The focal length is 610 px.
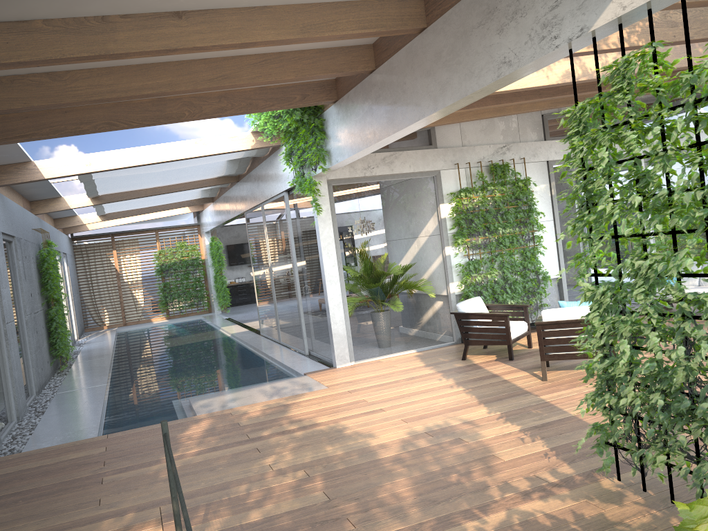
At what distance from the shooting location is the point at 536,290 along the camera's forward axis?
31.7 ft

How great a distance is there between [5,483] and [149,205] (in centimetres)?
1163

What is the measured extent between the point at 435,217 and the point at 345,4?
4.79 meters

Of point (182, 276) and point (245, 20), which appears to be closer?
point (245, 20)

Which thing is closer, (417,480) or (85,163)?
(417,480)

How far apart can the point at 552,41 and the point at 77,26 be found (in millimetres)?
3136

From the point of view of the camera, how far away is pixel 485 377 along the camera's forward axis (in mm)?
6996

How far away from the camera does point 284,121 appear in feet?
26.3

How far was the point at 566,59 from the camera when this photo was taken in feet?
24.1

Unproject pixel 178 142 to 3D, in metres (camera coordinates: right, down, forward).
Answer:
(-2.63, -1.84, 9.17)

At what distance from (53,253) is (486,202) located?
7.85m

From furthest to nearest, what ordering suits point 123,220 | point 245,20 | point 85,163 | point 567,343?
point 123,220 → point 85,163 → point 567,343 → point 245,20

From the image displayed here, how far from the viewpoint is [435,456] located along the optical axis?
472 centimetres

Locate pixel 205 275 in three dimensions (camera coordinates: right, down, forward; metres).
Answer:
(-5.12, 0.35, 21.15)

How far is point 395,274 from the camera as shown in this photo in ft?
29.6

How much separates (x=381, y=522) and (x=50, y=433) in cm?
490

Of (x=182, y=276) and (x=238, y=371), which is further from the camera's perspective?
(x=182, y=276)

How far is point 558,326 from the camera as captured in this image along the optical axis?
253 inches

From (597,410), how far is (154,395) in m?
6.61

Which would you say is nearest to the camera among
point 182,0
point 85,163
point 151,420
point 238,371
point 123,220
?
point 182,0

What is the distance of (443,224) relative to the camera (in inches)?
365

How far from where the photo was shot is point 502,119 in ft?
31.8

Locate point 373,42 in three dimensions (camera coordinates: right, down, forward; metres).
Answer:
(0.19, -2.23, 6.12)
